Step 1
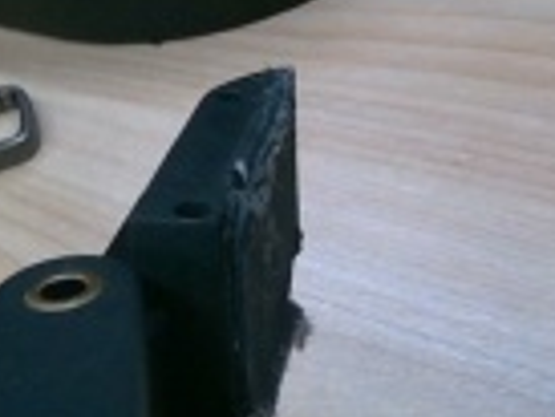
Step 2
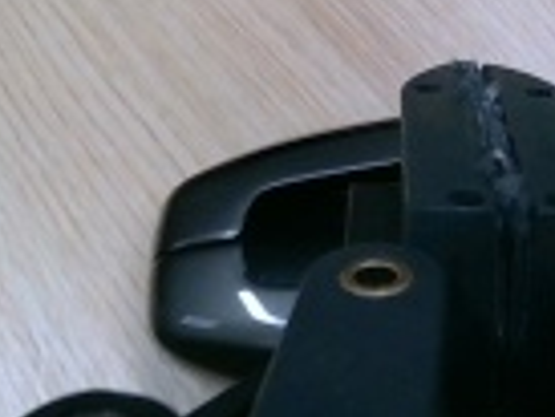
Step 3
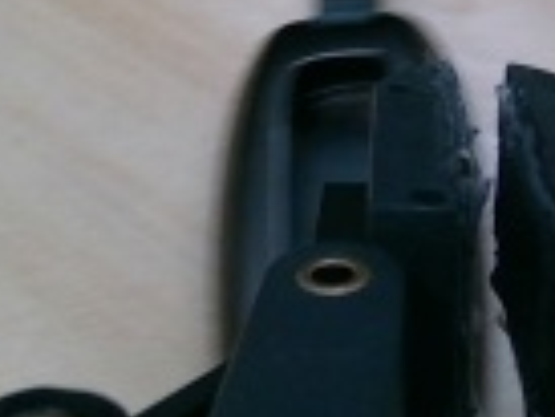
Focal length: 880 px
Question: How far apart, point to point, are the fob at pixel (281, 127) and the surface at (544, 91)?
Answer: 49 mm

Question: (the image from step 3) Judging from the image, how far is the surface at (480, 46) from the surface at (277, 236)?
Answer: 70 mm

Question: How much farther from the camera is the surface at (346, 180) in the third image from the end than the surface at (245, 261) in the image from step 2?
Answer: 84 mm

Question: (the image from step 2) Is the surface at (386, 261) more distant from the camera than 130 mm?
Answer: No

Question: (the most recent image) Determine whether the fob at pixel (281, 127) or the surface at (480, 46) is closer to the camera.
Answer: The fob at pixel (281, 127)

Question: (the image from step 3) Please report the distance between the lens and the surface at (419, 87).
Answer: 97 mm

